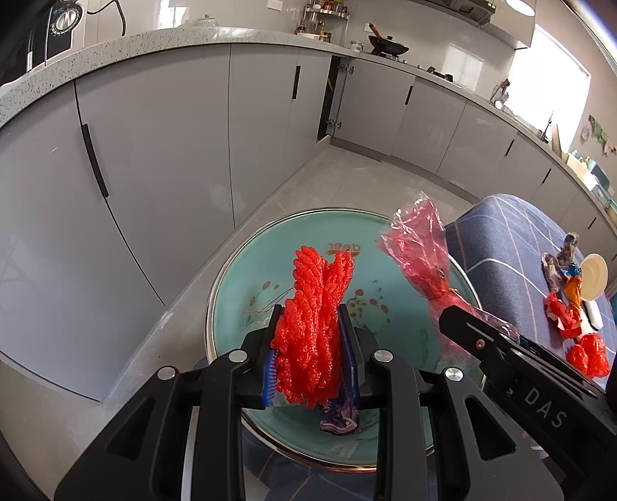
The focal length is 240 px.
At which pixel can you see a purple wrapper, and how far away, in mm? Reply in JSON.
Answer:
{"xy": [339, 422], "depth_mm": 205}

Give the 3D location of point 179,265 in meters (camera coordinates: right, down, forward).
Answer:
(-0.386, 0.036, 0.637)

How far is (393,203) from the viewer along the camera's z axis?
1.344 m

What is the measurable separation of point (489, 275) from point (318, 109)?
1.223 m

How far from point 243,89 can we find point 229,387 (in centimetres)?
71.1

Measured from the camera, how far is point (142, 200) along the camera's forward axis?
0.411 meters

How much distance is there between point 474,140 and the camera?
1213 millimetres

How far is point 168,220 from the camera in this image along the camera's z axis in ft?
1.700

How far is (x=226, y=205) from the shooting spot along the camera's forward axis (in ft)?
2.508

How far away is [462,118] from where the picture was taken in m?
1.157

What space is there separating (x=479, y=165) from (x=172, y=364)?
2047 mm

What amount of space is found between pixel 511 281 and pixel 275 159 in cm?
95.2

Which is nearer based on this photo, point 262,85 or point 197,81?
point 197,81

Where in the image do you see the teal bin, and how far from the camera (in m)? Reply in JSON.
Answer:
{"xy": [239, 293], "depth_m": 0.190}

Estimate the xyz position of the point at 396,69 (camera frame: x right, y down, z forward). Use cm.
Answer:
(56.8, -119.8, 112.2)

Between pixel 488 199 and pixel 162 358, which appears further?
pixel 162 358

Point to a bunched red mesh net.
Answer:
(314, 328)

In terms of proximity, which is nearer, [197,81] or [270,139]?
[197,81]

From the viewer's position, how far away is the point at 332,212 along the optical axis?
0.225 meters

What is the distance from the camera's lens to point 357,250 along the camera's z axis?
259mm
